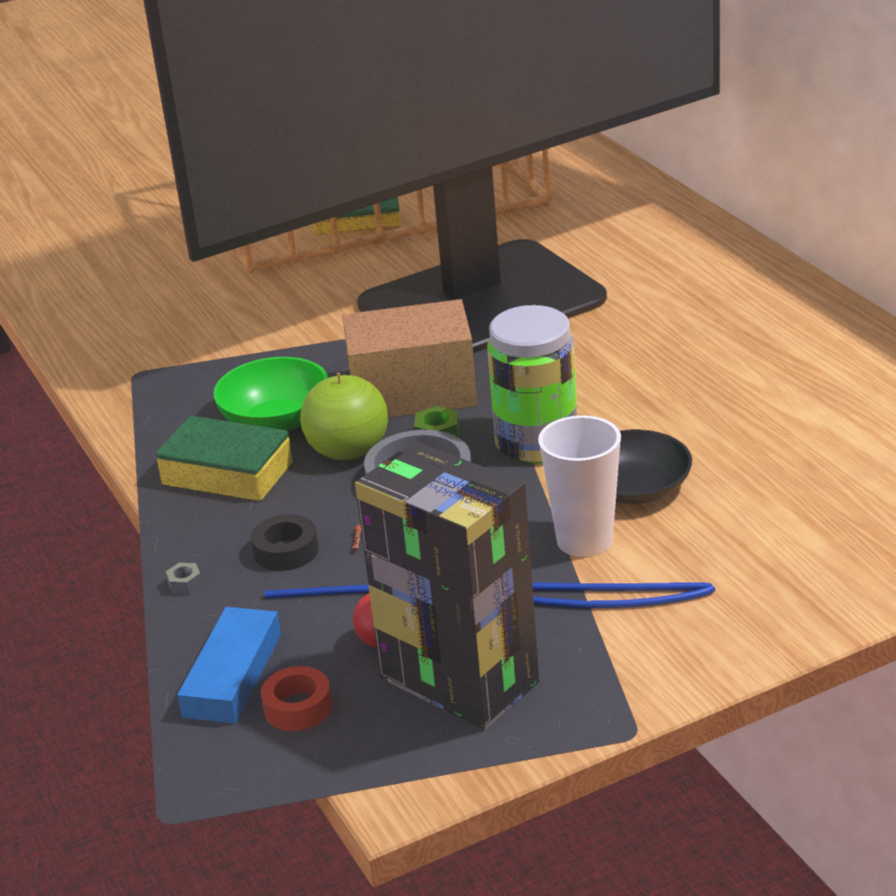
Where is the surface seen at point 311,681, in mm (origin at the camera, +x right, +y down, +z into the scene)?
(-103, 175, 1377)

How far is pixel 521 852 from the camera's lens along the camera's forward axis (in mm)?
2392

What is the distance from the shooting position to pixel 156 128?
2.340m

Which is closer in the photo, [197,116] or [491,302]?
[197,116]

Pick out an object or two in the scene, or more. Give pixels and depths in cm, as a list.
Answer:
- bowl (650, 466): 160.1 cm

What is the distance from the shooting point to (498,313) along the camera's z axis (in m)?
1.840

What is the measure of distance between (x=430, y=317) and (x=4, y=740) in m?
1.261

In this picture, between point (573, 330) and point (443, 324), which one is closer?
point (443, 324)

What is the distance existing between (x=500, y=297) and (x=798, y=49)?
381 millimetres

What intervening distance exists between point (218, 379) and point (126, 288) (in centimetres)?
23.9

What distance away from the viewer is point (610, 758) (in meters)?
1.308

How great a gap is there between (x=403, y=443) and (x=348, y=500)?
7.8cm

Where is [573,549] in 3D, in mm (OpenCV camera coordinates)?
(103, 83, 1503)

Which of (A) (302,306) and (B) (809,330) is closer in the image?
(B) (809,330)

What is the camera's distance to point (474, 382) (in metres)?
1.699

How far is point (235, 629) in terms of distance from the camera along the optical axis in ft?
4.677

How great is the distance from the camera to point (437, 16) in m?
1.700

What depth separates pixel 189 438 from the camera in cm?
164.2
